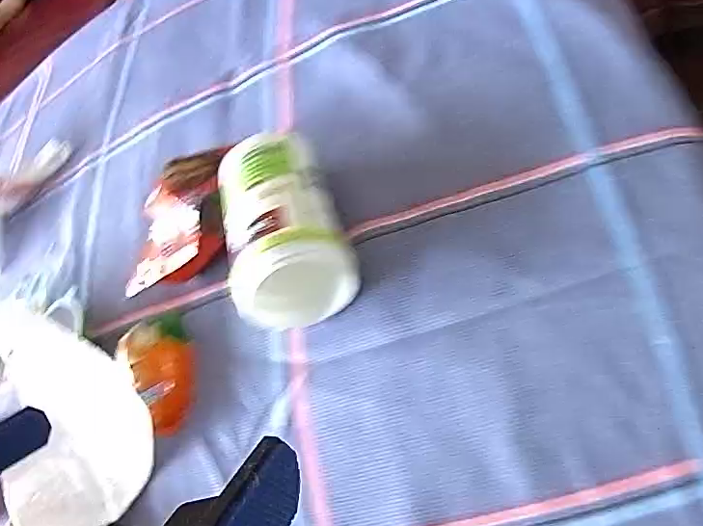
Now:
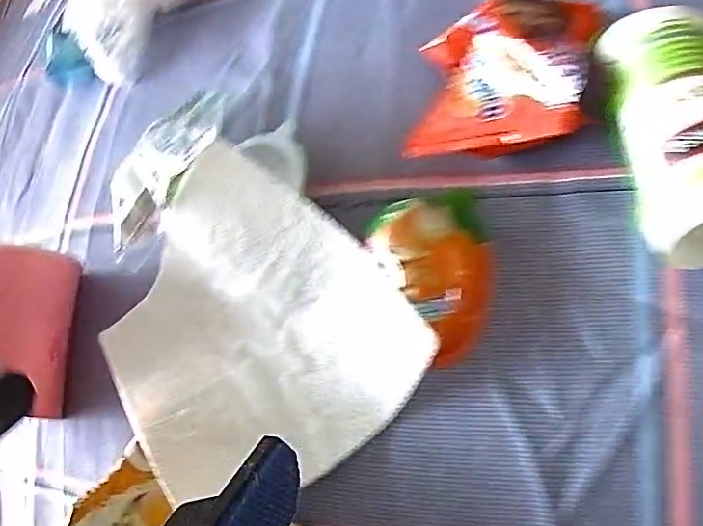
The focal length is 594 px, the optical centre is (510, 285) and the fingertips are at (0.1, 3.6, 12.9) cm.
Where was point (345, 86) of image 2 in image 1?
[112, 249]
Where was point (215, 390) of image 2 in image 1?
[55, 479]
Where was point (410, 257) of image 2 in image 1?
[134, 362]
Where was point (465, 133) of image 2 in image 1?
[156, 268]
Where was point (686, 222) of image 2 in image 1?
[250, 296]
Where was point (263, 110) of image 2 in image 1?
[70, 279]
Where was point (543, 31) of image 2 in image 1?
[194, 180]
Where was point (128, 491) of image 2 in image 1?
out of view
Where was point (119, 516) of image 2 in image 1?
out of view
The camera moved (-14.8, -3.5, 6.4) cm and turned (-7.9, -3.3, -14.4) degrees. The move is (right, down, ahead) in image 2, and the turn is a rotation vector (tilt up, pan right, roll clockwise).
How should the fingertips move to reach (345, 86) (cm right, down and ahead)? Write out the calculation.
Match in image 1: (112, 249)
Lens distortion: too large to triangulate
Depth ≈ 27.5 cm
Right of the camera ≈ -8.2 cm
Down from the camera ≈ -9.9 cm
From the fingertips = (right, down, depth) − fingertips = (-8.2, -9.9, 27.5) − (0.1, 3.6, 12.9) = (-8.3, -13.5, 14.6) cm
Would closing now pinch that exact spot? no
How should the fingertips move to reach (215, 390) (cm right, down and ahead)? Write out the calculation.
Match in image 1: (55, 479)
Lens distortion: too large to triangulate
Depth ≈ 22.2 cm
Right of the camera ≈ -12.2 cm
Down from the camera ≈ 4.4 cm
From the fingertips = (right, down, depth) − fingertips = (-12.2, 4.4, 22.2) − (0.1, 3.6, 12.9) = (-12.3, 0.8, 9.3) cm
Would closing now pinch that exact spot? no
